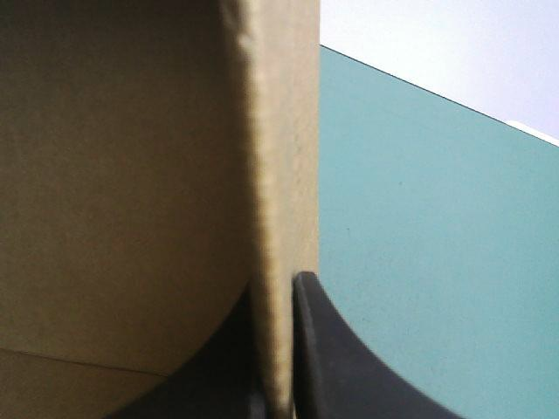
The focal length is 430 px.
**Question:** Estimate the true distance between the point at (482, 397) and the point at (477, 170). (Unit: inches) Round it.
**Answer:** 10

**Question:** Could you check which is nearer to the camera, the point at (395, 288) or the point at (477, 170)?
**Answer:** point at (395, 288)

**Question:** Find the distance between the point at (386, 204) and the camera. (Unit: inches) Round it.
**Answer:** 18

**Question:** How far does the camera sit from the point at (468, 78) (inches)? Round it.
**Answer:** 22

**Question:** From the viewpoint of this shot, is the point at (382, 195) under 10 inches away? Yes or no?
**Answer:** no

